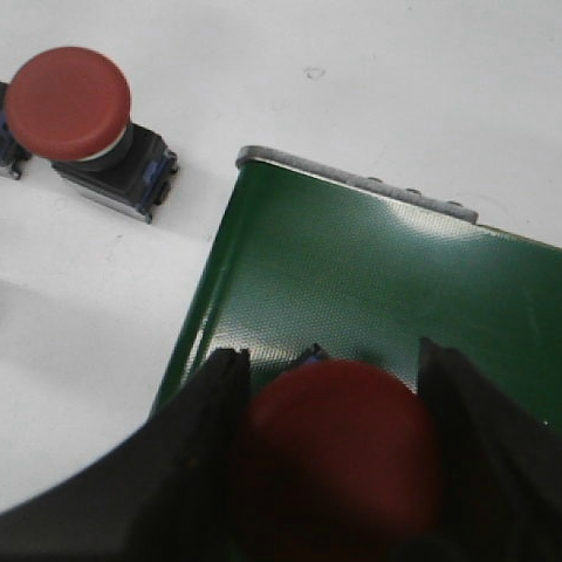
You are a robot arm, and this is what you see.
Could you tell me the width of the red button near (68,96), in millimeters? 38 mm
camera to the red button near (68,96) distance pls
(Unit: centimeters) 18.1 cm
